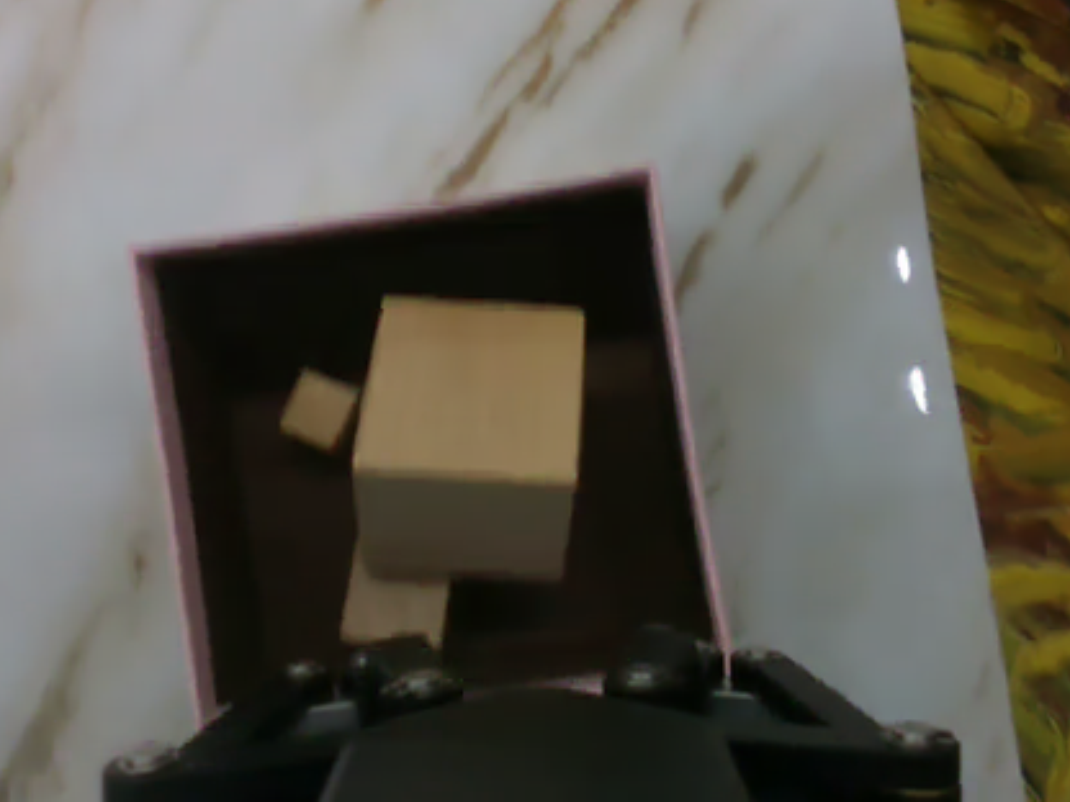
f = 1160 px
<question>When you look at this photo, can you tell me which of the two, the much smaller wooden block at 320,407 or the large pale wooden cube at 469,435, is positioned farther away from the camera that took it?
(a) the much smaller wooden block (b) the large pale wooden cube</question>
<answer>a</answer>
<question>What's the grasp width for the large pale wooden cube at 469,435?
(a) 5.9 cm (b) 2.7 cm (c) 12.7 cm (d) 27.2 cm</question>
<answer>a</answer>
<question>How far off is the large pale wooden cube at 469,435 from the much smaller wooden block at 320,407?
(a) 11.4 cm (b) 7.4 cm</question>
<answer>b</answer>
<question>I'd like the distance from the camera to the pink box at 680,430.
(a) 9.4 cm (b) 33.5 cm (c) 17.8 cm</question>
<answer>b</answer>
